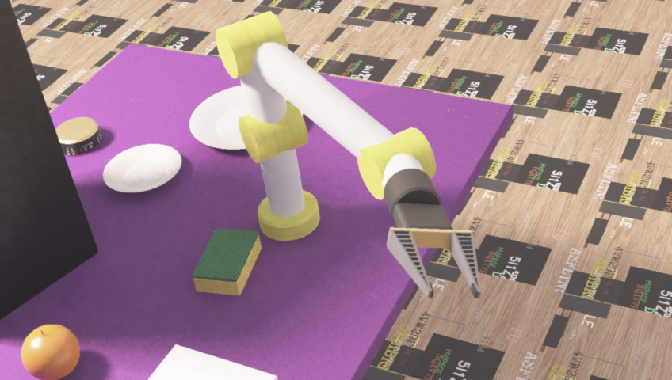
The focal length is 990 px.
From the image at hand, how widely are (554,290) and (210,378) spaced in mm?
1324

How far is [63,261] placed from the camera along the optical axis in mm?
1584

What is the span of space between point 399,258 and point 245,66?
0.41m

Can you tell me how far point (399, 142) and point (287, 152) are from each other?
0.23 m

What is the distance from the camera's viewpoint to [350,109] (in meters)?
1.38

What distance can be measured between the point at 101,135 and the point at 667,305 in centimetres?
139.4

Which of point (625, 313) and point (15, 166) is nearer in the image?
point (15, 166)

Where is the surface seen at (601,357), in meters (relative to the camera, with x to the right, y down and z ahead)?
(0.612, 0.386, 2.285)

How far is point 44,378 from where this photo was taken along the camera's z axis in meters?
1.39

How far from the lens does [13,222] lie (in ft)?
4.87

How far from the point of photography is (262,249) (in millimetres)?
1592

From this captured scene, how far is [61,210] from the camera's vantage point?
5.066ft

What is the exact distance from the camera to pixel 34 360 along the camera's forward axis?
1376 millimetres

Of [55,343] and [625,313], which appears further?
[625,313]

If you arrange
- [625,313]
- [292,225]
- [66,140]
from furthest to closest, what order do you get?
[625,313]
[66,140]
[292,225]

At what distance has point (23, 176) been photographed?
1.47 metres

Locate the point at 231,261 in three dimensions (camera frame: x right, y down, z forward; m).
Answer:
(-0.161, 0.110, 1.524)
